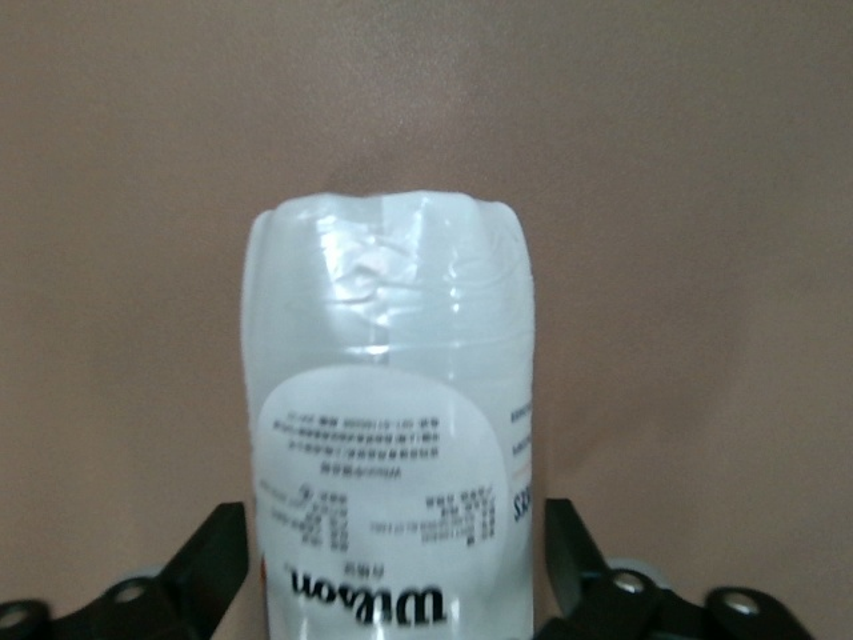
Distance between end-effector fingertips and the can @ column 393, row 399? About 0.065 meters
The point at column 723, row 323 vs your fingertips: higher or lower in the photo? Higher
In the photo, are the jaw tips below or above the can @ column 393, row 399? Below
